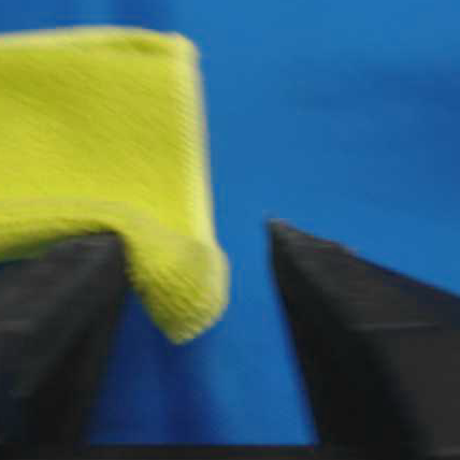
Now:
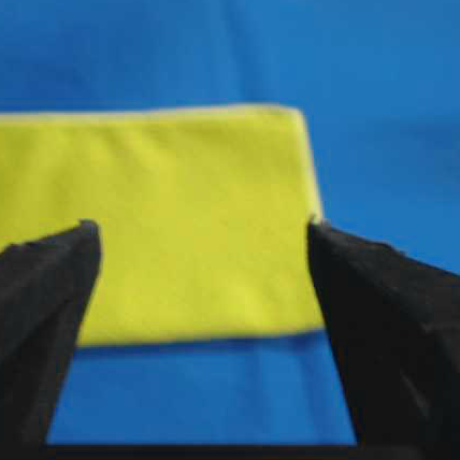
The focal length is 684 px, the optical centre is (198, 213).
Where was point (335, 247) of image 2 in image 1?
on the gripper
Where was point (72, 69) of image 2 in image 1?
out of view
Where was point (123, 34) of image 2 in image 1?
out of view
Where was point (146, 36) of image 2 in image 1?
out of view
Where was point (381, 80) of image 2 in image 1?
out of view
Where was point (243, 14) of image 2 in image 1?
out of view
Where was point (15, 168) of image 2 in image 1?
out of view
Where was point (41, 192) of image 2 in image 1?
out of view
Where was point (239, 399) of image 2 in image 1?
out of view
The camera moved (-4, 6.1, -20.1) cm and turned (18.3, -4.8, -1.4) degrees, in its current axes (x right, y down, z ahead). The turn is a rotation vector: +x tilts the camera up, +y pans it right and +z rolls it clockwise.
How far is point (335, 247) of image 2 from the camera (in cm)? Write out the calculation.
In image 1: it moves with the camera, so can't triangulate
Depth ≈ 13.2 cm
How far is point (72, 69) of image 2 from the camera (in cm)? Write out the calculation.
In image 1: out of view, so can't triangulate
Depth ≈ 42.6 cm
